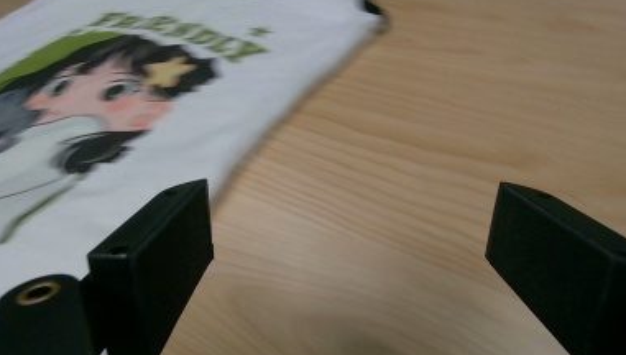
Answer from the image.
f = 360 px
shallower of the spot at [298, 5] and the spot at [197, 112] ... The spot at [197, 112].
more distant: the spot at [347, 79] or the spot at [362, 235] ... The spot at [347, 79].
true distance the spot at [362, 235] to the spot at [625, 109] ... 18.1 centimeters.
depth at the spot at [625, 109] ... 20.5 centimeters.
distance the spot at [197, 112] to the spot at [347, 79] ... 9.9 centimeters.
